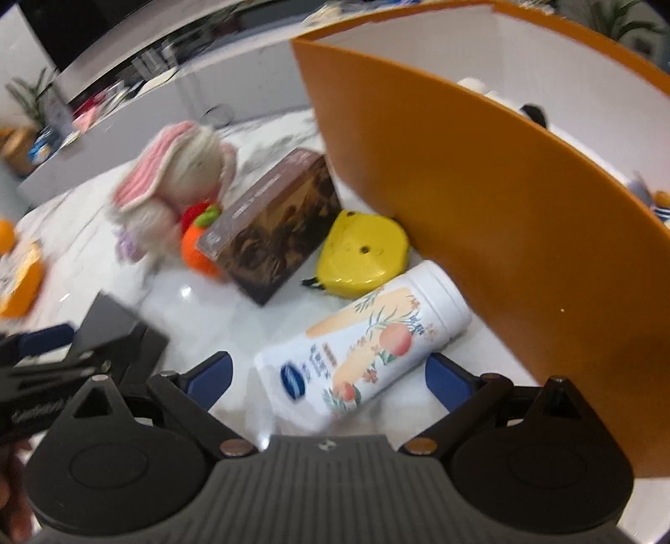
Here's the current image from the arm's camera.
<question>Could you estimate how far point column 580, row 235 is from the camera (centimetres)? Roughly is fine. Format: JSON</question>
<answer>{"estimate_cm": 7}</answer>
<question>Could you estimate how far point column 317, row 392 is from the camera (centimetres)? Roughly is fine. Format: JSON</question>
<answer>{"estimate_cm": 13}</answer>
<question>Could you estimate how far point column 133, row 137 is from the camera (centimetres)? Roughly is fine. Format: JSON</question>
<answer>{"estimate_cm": 118}</answer>
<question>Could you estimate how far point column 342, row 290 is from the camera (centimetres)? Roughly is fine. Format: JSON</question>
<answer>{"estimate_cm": 17}</answer>
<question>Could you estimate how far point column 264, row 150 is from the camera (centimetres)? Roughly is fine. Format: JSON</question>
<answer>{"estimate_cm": 28}</answer>
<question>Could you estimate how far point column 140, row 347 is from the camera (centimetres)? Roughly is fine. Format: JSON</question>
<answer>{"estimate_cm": 17}</answer>
